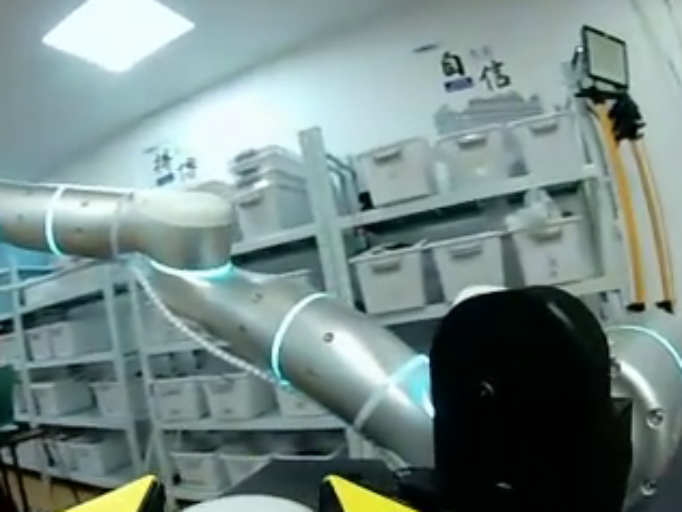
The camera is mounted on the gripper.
- point (91,171)/point (301,173) closer to camera: Point (301,173)
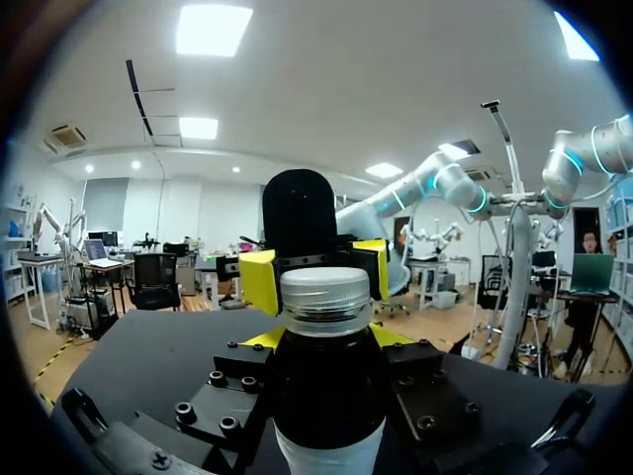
- point (484,210)/point (165,199) closer to camera: Point (484,210)
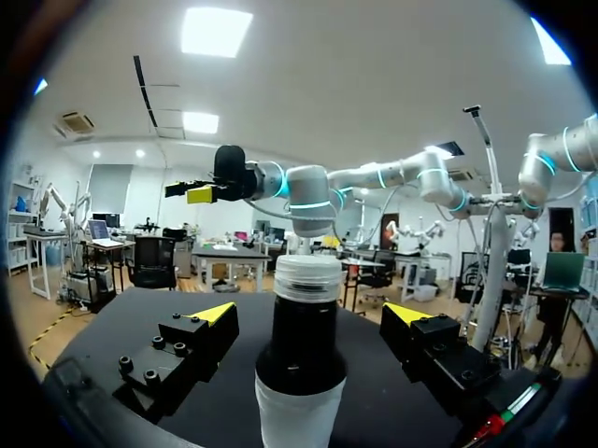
- point (388,261)/point (373,367) closer to camera: Point (373,367)
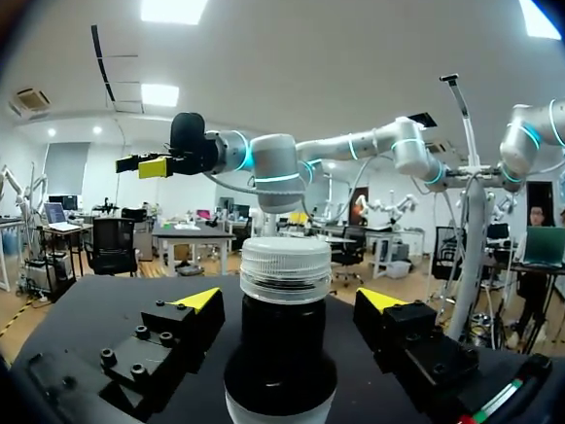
- point (338,340)/point (366,43) closer to camera: Point (338,340)
